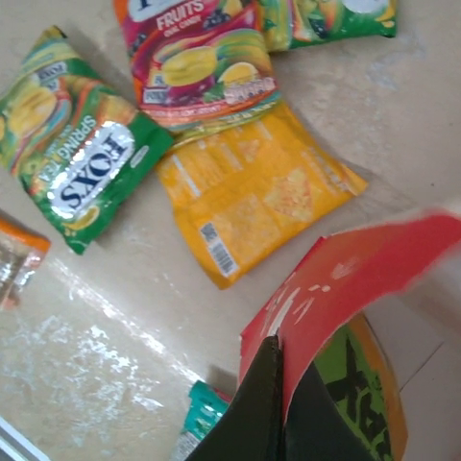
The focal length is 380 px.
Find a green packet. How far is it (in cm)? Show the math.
Location: (76, 144)
Edges: (10, 87), (127, 197)
Size in pixels = √((127 − 10)² + (197 − 87)²) = 161 px
Physical size ≈ 14.5 cm
Distance from the camera = focal length × physical size / size in pixels = 380 × 14.5 / 161 = 34.2 cm
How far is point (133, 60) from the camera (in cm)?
33.4
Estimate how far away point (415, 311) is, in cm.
32.3
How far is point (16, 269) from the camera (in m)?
0.36
